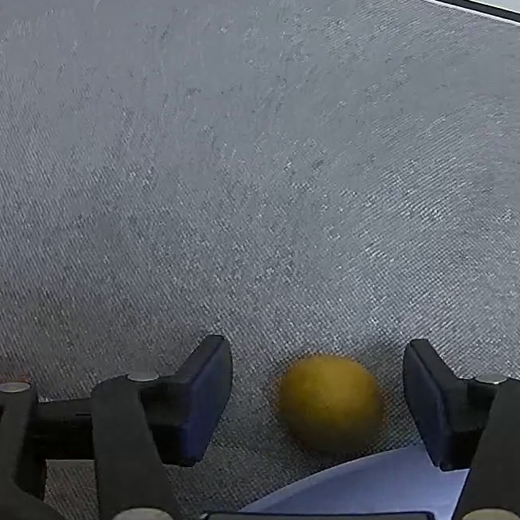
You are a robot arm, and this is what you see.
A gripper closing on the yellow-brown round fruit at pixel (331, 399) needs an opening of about 2.9 cm.
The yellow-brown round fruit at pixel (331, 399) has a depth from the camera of 14.8 cm.
